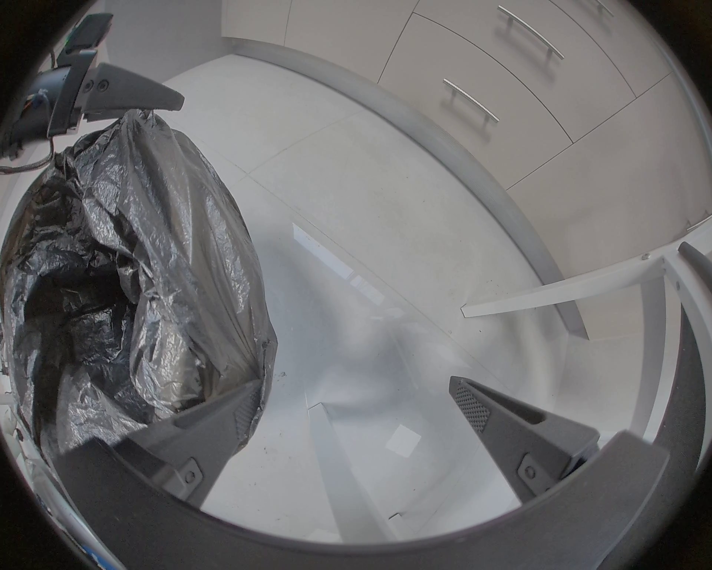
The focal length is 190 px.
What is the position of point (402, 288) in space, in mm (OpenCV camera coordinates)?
(90, 8, 366)

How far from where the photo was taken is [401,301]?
0.36m

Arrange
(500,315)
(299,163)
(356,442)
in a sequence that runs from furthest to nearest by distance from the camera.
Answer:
(500,315) > (299,163) > (356,442)

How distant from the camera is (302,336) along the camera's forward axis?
0.963 ft

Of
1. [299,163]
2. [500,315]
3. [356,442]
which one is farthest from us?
[500,315]

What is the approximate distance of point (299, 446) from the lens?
246 millimetres

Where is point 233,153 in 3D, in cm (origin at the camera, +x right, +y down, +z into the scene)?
(-26.6, -28.5, 32.4)

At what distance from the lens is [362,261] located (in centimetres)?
35.3

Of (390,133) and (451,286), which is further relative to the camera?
(390,133)

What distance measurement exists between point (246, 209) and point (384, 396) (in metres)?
0.42

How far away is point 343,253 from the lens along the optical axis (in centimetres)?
34.6

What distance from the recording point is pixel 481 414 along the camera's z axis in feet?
0.20

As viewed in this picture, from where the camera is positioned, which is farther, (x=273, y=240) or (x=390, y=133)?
(x=390, y=133)

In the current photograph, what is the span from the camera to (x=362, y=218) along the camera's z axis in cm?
37.7

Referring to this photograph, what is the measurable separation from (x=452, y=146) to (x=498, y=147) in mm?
144

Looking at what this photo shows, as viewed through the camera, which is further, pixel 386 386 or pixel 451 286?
pixel 451 286

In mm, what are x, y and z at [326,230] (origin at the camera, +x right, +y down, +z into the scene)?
(-54, -100, 347)

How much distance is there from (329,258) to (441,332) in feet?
0.88

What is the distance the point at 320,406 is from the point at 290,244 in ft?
0.90

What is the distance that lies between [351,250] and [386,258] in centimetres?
7.2

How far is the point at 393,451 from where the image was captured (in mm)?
287

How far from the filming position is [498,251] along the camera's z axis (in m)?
0.50

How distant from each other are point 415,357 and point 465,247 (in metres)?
0.31
